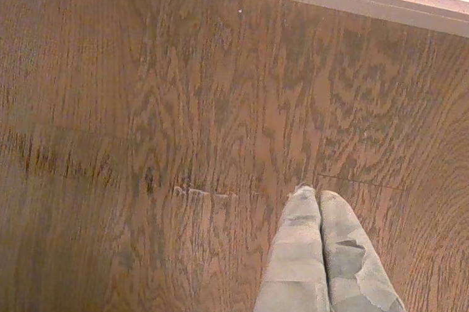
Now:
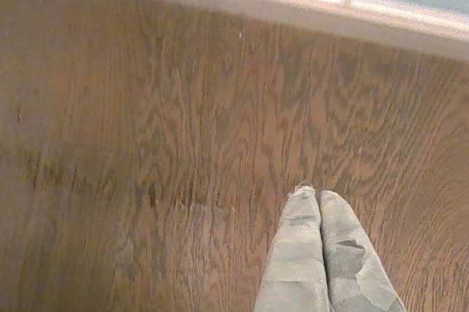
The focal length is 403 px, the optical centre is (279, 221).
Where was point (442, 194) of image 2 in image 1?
[450, 180]
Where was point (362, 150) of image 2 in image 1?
[367, 134]
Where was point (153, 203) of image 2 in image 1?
[150, 190]
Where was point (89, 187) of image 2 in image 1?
[84, 173]
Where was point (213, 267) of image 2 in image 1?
[213, 255]
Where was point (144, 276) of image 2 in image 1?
[142, 264]
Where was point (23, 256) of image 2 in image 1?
[18, 244]
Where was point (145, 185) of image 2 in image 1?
[141, 171]
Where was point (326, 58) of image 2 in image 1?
[331, 36]
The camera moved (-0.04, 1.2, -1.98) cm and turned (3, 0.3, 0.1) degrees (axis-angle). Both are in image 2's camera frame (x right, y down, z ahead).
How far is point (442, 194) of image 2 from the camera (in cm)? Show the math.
Match in image 1: (450, 180)
Lens distortion: small
Without the rotation = (450, 180) rotated by (-3, -0.3, -0.1) degrees = (447, 201)
Parallax in y = 201 - 194 = 7 px, too small to triangulate
Estimated depth ≈ 61.0 cm
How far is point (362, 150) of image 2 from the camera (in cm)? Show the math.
Match in image 1: (367, 134)
Lens distortion: small
Without the rotation = (367, 134) rotated by (-3, -0.3, -0.1) degrees = (364, 156)
Parallax in y = 156 - 150 = 6 px, too small to triangulate
Estimated depth ≈ 60.2 cm
